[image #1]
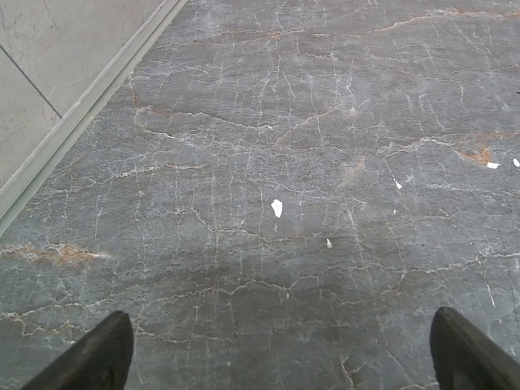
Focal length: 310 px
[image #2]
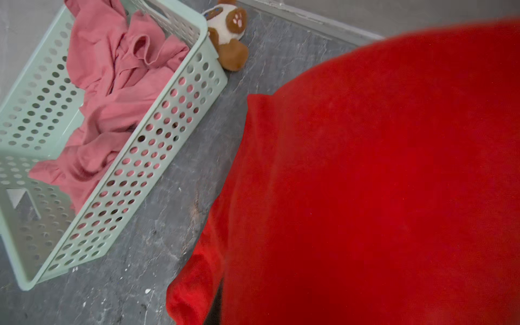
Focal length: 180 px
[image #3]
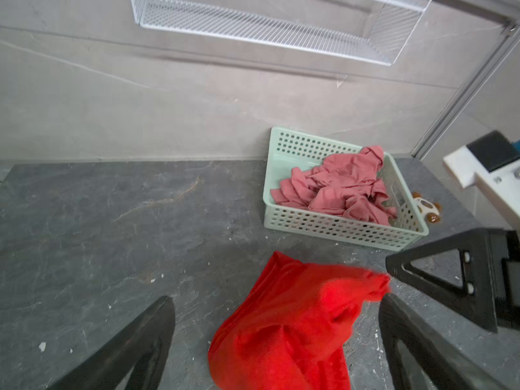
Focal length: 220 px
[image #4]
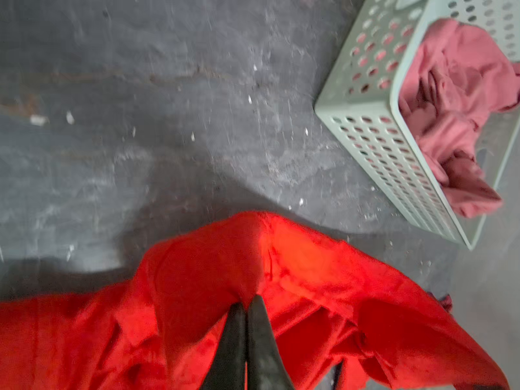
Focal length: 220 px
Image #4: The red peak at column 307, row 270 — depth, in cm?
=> 25.1 centimeters.
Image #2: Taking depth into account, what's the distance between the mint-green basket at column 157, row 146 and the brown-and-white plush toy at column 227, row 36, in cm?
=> 15.9 centimeters.
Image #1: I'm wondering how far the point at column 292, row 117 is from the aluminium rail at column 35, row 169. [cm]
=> 23.1 centimeters.
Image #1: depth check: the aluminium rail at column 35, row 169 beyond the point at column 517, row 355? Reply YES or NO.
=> YES.
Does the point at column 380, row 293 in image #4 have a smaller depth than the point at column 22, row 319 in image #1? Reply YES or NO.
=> NO.
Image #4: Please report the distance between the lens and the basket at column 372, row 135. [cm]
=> 20.3 centimeters.
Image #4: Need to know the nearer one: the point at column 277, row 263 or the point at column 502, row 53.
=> The point at column 277, row 263.
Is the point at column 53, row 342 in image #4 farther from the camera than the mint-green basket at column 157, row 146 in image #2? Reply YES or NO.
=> NO.
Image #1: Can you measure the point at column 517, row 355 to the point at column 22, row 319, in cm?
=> 22.5 centimeters.
